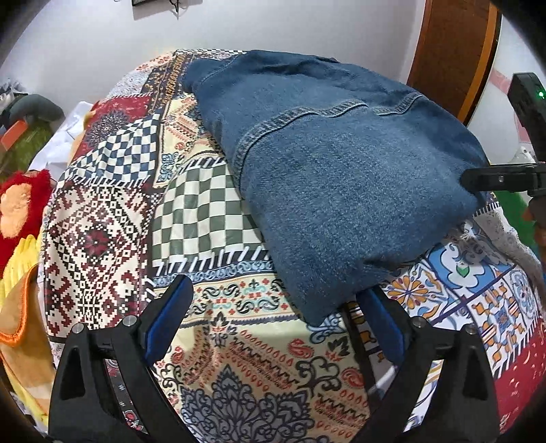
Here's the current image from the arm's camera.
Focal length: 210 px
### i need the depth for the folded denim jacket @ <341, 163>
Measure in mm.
about 115 mm

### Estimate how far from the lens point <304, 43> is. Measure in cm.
about 110.6 cm

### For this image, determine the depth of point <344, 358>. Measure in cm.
about 9.9 cm

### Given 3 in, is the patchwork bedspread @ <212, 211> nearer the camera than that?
no

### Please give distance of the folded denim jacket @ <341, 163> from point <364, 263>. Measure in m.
about 0.058 m

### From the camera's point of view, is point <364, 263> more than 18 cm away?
no

